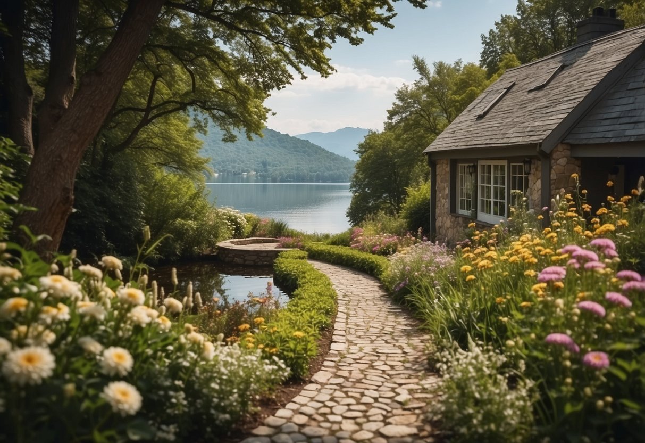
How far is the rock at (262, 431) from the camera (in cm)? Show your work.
Opposite edges: (251, 431), (276, 431)
Physical size: about 18.8 cm
Size in pixels = 276 - 251 = 25 px
Focal length: about 510 px
Distance = focal length * physical size / size in pixels = 510 * 18.8 / 25 = 383.5 cm
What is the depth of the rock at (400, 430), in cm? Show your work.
Opposite edges: (379, 430), (417, 430)
Physical size: about 29.6 cm
Size in pixels = 417 - 379 = 38 px
Distance = focal length * physical size / size in pixels = 510 * 29.6 / 38 = 397.3 cm
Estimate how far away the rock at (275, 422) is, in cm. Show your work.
Opposite edges: (264, 419), (285, 423)
Physical size: about 16.4 cm
Size in pixels = sqrt((285 - 264)^2 + (423 - 419)^2) = 21 px
Distance = focal length * physical size / size in pixels = 510 * 16.4 / 21 = 398.3 cm
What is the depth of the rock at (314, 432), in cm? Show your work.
Opposite edges: (300, 430), (328, 432)
Physical size: about 21.7 cm
Size in pixels = sqrt((328 - 300)^2 + (432 - 430)^2) = 28 px
Distance = focal length * physical size / size in pixels = 510 * 21.7 / 28 = 395.2 cm
